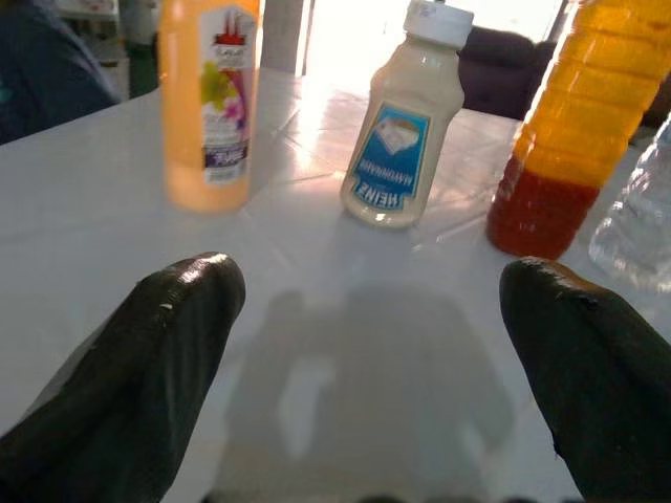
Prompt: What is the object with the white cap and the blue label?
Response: It is a bottle of Heinz mayonnaise.

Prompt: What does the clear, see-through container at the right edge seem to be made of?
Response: Plastic

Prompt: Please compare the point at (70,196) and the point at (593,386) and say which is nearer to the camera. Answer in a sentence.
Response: It's the point at (593,386).

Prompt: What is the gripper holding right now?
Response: Nothing

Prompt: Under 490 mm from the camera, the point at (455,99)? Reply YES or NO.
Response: YES

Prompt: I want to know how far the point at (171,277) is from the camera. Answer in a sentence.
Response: It's about 77 mm away.

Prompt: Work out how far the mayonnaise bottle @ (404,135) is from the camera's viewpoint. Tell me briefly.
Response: Estimated at 262 mm.

